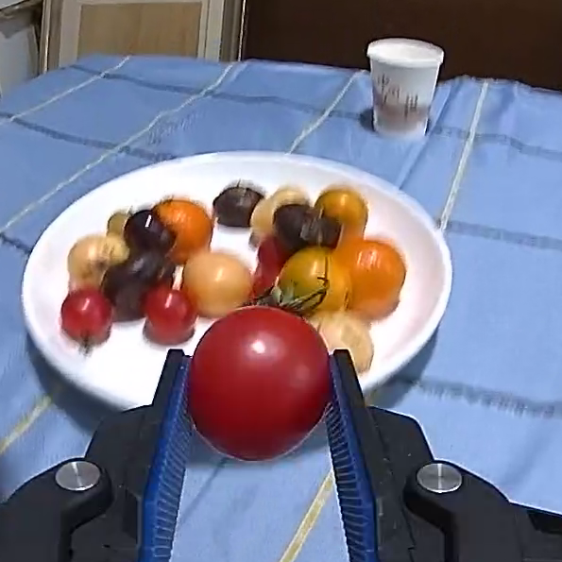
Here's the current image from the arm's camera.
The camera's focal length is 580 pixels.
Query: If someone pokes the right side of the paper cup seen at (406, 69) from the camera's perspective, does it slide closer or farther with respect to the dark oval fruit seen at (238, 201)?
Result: closer
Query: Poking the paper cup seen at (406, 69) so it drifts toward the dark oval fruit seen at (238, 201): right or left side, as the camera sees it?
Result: right
